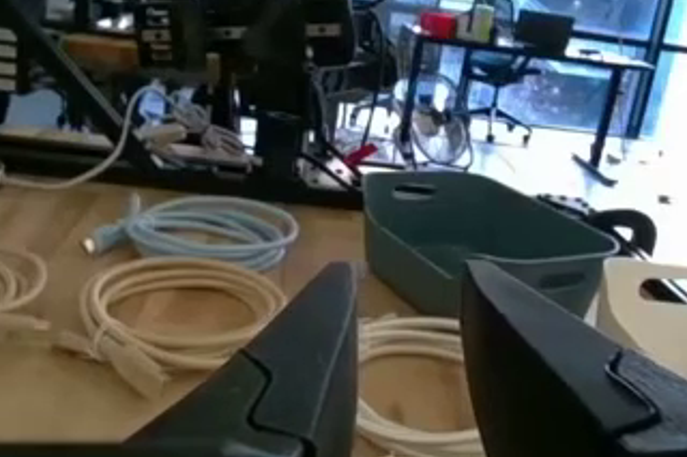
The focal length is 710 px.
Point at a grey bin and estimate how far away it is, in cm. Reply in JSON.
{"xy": [449, 217], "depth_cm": 67.8}
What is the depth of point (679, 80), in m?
4.399
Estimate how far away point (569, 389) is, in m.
0.071
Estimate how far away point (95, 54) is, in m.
1.595
